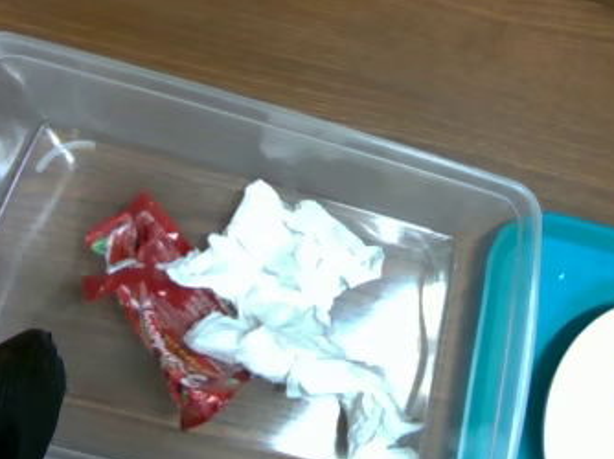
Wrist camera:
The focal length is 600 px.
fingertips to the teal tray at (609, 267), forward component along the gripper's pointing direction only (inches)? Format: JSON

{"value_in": 11.1}

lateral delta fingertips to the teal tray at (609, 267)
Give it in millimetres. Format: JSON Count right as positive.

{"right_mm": 191}

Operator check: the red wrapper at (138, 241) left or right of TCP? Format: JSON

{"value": "left"}

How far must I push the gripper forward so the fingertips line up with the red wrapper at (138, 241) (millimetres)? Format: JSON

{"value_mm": 223}

